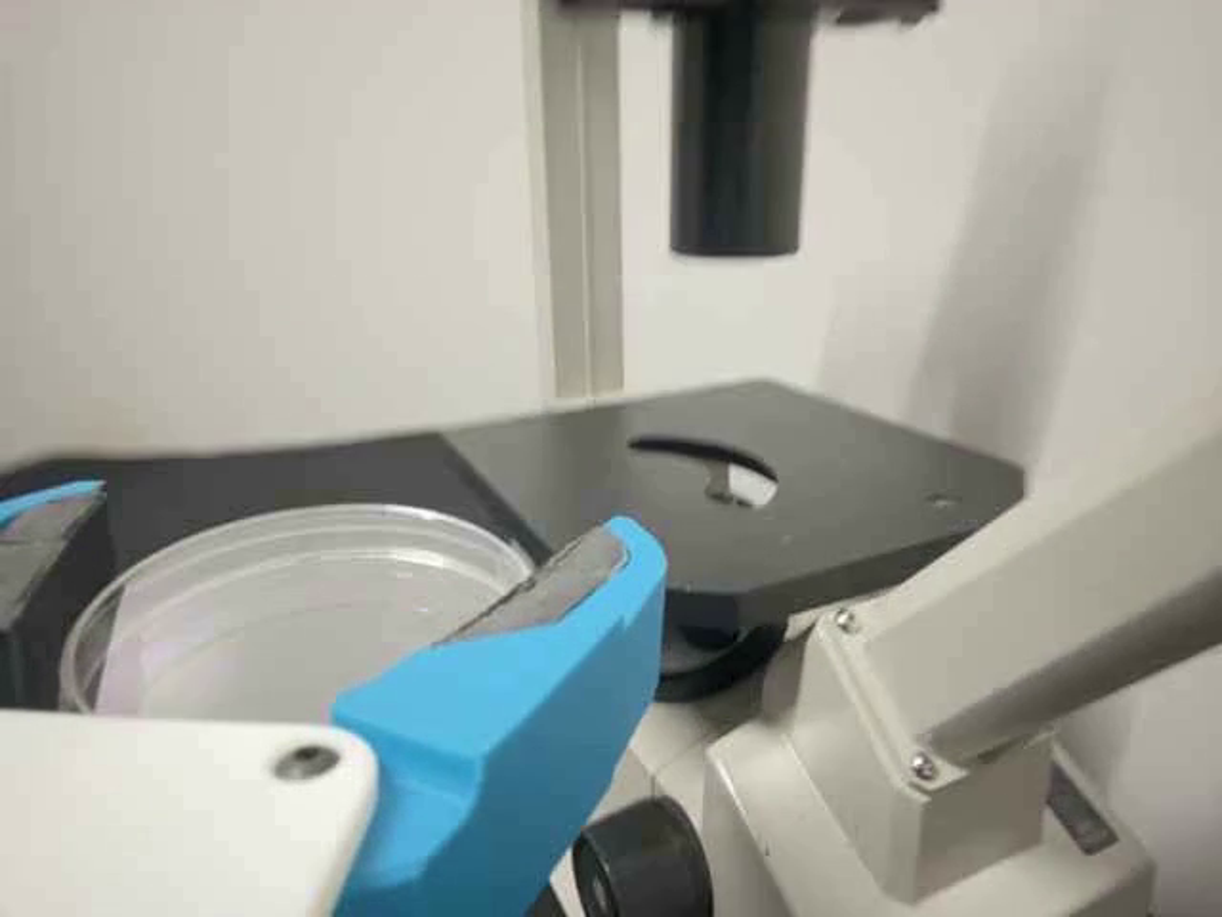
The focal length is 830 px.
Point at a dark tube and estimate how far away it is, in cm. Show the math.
Pixel: (739, 52)
Opposite edges: (674, 127), (804, 129)
Size in the image = √((804 − 674)² + (129 − 127)²) = 130 px
Real size ≈ 4.3 cm
Distance = focal length × real size ÷ size in the image = 830 × 4.3 ÷ 130 = 27.5 cm
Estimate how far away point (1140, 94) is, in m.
0.329
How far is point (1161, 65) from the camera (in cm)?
31.8
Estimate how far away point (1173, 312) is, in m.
0.331
